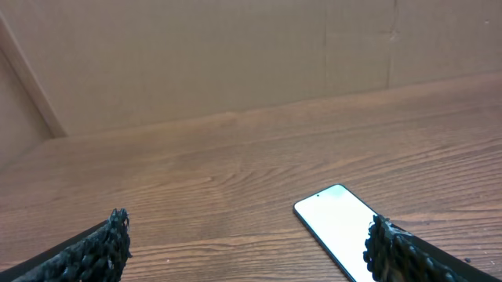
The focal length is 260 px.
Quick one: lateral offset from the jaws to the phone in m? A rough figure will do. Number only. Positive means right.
0.10

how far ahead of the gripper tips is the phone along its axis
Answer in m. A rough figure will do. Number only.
0.15

